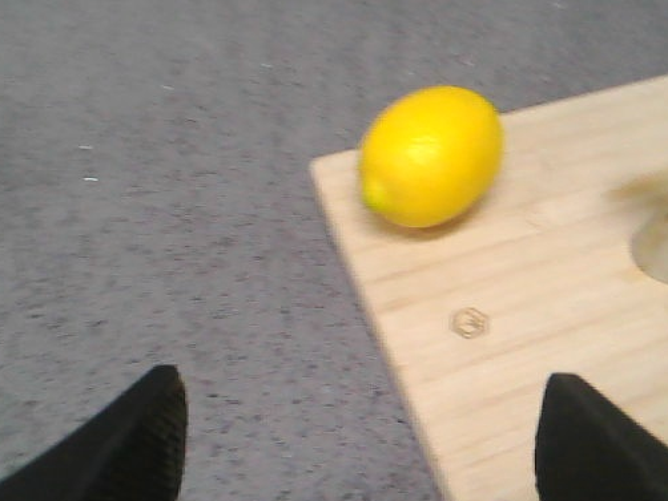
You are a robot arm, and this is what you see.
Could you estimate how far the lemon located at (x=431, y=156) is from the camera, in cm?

roughly 29.7 cm

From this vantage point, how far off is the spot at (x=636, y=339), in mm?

roughly 291 mm

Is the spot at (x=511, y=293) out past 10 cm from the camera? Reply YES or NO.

YES

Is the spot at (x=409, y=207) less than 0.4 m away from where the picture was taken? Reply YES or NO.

YES

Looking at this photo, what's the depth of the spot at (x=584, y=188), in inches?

roughly 14.0 in

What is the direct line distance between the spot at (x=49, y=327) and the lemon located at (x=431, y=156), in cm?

roughly 20.2 cm

